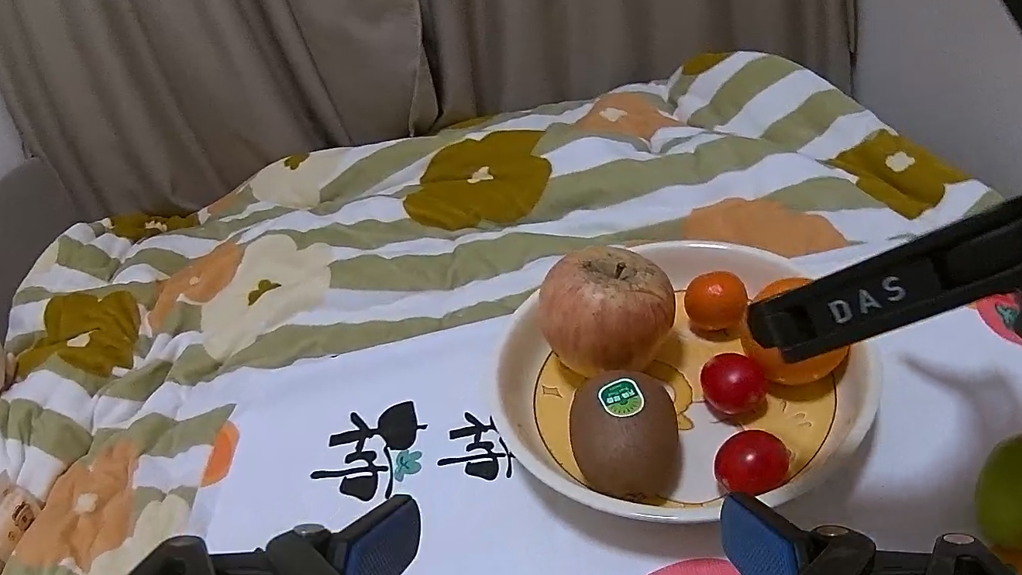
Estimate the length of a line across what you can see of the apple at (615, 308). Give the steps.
True size ≈ 6.7 cm
Edges: (539, 318), (674, 301)
Size in the image = sqrt((674 - 539)^2 + (318 - 301)^2) = 136 px
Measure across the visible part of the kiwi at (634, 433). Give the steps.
True size ≈ 4.6 cm
Edges: (570, 441), (676, 428)
Size in the image = sqrt((676 - 570)^2 + (441 - 428)^2) = 107 px
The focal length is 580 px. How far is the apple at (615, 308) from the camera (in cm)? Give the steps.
Distance = focal length * true size / size in the image = 580 * 6.7 / 136 = 28.6 cm
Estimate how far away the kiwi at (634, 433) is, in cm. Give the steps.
Distance = focal length * true size / size in the image = 580 * 4.6 / 107 = 24.9 cm
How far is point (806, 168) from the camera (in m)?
0.76
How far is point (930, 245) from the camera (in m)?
0.12
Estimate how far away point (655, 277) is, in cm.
28.4
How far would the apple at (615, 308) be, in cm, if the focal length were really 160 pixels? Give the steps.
Distance = focal length * true size / size in the image = 160 * 6.7 / 136 = 7.9 cm
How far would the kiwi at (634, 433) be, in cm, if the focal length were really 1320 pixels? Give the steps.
Distance = focal length * true size / size in the image = 1320 * 4.6 / 107 = 56.7 cm
